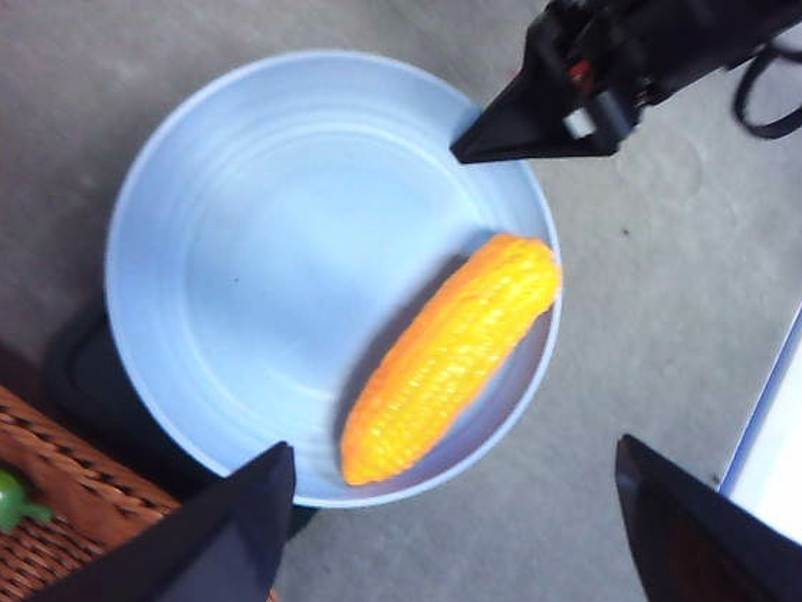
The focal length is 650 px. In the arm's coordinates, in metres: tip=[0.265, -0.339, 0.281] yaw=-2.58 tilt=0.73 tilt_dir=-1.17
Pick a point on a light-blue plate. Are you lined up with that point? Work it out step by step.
Light-blue plate: pixel (298, 206)
Where the gripper would land if lowered straight down: (397, 514)
Gap right in the picture: about -0.061 m
Gap up in the picture: about 0.162 m
Picture right, in the arm's axes = (cos(yaw), sin(yaw)) = (cos(-2.58), sin(-2.58)) = (-0.846, -0.533)
Picture up, in the arm's axes = (-sin(yaw), cos(yaw)) = (0.533, -0.846)
Move = gap right * picture right + gap up * picture up = -0.061 * (-0.846, -0.533) + 0.162 * (0.533, -0.846) = (0.138, -0.105) m
New position = tip + move = (0.265, -0.339) + (0.138, -0.105) = (0.403, -0.444) m
Length of the move = sqrt(0.138^2 + (-0.105)^2) = 0.173 m
Lined up (within 0.02 m)? 0.173 >= 0.02, so no
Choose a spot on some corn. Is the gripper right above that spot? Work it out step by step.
Corn: pixel (467, 328)
Where the gripper would land if lowered straight down: (397, 514)
Gap right in the picture: about 0.030 m
Gap up in the picture: about 0.087 m
Picture right, in the arm's axes = (cos(yaw), sin(yaw)) = (cos(-2.58), sin(-2.58)) = (-0.846, -0.533)
Picture up, in the arm's axes = (-sin(yaw), cos(yaw)) = (0.533, -0.846)
Move = gap right * picture right + gap up * picture up = 0.030 * (-0.846, -0.533) + 0.087 * (0.533, -0.846) = (0.021, -0.090) m
New position = tip + move = (0.265, -0.339) + (0.021, -0.090) = (0.286, -0.429) m
Length of the move = sqrt(0.021^2 + (-0.090)^2) = 0.092 m
Lined up (within 0.02 m)? 0.092 >= 0.02, so no
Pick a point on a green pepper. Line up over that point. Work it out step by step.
Green pepper: pixel (7, 500)
Where the gripper would land if lowered straight down: (397, 514)
Gap right in the picture: about -0.177 m
Gap up in the picture: about 0.005 m
Picture right, in the arm's axes = (cos(yaw), sin(yaw)) = (cos(-2.58), sin(-2.58)) = (-0.846, -0.533)
Picture up, in the arm's axes = (-sin(yaw), cos(yaw)) = (0.533, -0.846)
Move = gap right * picture right + gap up * picture up = -0.177 * (-0.846, -0.533) + 0.005 * (0.533, -0.846) = (0.152, 0.090) m
New position = tip + move = (0.265, -0.339) + (0.152, 0.090) = (0.417, -0.249) m
Length of the move = sqrt(0.152^2 + 0.090^2) = 0.177 m
Lined up to begin with (within 0.02 m)? 0.177 >= 0.02, so no
